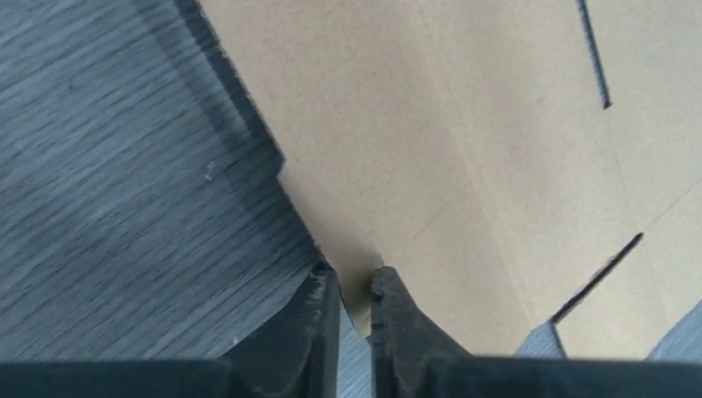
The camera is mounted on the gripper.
Which is the more faraway one, the spot at pixel x=273, y=327 or the spot at pixel x=382, y=98? -> spot at pixel x=382, y=98
distance the spot at pixel x=382, y=98 and the spot at pixel x=46, y=74
Measure in cm. No need to be exact. -> 8
Is the spot at pixel x=244, y=60 farther from the camera than the spot at pixel x=365, y=157? -> No
What is the depth value of the spot at pixel x=46, y=74? Measure in cm. No need to be exact. -> 11
Compute the norm of the vector from the spot at pixel x=29, y=85 to the spot at pixel x=244, y=60. Measure in cm. No need to be exact. -> 5
